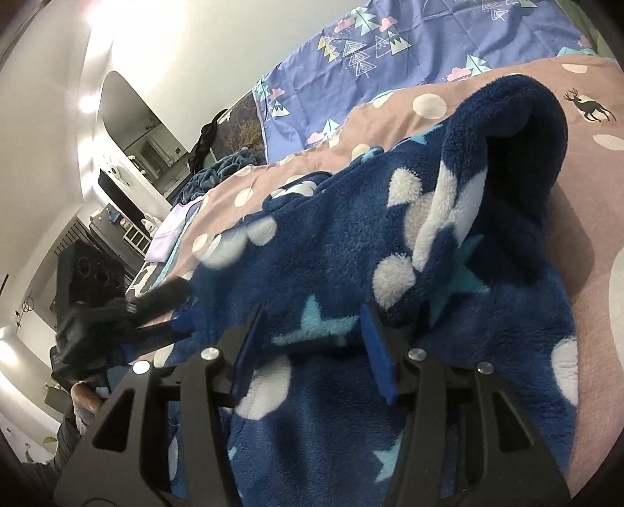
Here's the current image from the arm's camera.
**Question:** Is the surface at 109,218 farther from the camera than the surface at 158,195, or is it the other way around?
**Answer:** The surface at 109,218, by depth.

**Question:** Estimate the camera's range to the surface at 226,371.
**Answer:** It's about 0.07 metres away.

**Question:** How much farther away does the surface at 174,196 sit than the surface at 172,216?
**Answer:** Approximately 1.83 metres.

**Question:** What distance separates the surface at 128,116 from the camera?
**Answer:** It's about 2.27 metres away.

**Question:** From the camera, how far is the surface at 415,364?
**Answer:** It's about 0.07 metres away.

